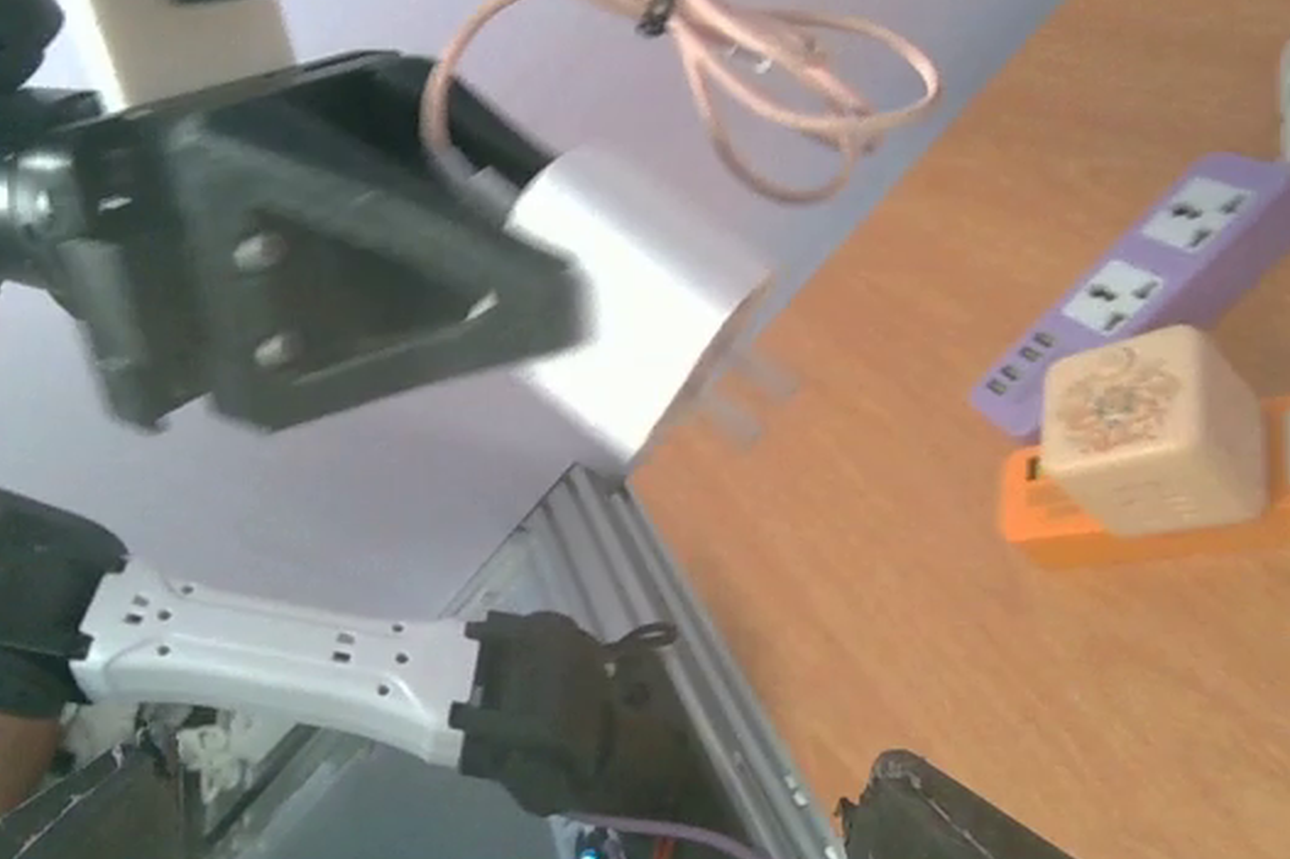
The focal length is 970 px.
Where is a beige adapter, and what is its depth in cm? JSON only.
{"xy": [1156, 441], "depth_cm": 33.4}
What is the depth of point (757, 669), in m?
0.550
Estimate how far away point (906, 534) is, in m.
0.516
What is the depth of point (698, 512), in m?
0.663
